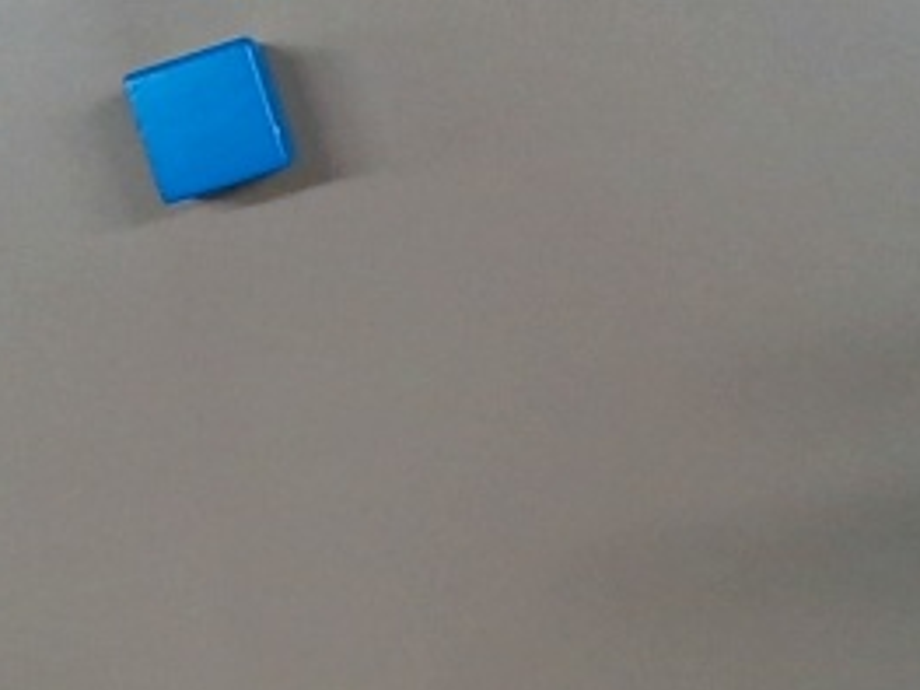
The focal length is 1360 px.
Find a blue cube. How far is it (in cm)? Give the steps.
Location: (211, 117)
Opposite edges: (145, 141), (279, 98)
Apparent size = √((279 - 145)² + (141 - 98)²) = 141 px
True size ≈ 5.2 cm
Depth = focal length × true size / apparent size = 1360 × 5.2 / 141 = 50.2 cm
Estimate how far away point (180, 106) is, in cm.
49.2
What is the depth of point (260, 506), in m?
0.577
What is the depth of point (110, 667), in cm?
59.4
